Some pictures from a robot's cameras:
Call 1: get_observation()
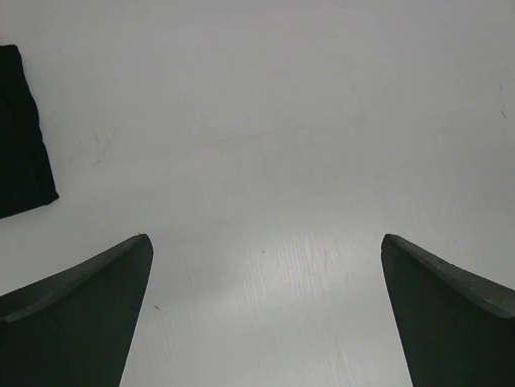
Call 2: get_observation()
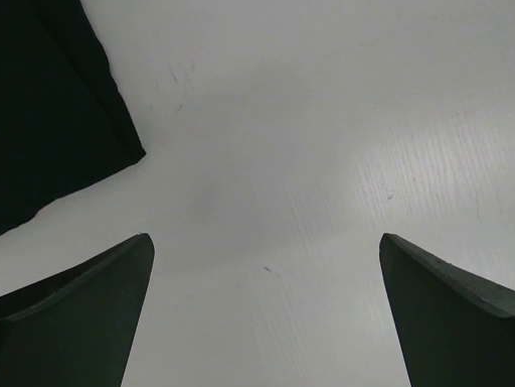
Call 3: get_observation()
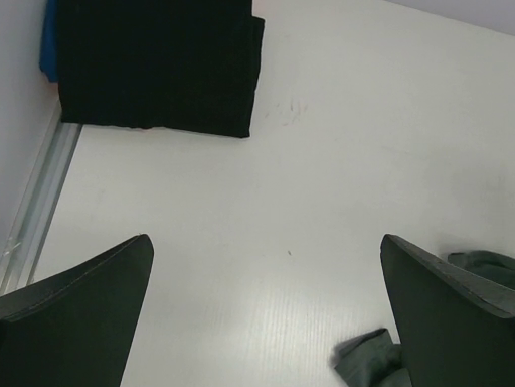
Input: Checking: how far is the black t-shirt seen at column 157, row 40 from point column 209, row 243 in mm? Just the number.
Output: 257
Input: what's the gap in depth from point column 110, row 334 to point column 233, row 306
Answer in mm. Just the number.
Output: 368
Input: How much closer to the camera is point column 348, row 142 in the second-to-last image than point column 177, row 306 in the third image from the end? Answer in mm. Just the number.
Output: 82
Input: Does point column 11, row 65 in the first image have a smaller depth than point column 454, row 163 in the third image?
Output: Yes
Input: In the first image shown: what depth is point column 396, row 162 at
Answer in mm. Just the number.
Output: 514
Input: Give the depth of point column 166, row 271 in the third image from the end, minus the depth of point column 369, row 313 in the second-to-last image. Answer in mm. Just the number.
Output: 75
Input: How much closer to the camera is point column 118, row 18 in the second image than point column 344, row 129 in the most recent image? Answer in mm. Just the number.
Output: 174
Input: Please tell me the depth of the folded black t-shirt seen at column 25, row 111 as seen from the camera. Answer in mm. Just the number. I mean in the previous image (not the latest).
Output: 349
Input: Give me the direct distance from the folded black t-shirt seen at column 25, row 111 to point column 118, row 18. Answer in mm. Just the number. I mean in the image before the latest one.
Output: 125
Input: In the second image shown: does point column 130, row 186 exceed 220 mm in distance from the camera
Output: Yes
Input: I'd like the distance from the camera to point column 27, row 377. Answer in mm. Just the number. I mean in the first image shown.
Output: 75
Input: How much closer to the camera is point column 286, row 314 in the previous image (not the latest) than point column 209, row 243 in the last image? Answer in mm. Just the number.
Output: 108
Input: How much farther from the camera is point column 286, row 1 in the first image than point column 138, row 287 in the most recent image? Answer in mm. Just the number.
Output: 389
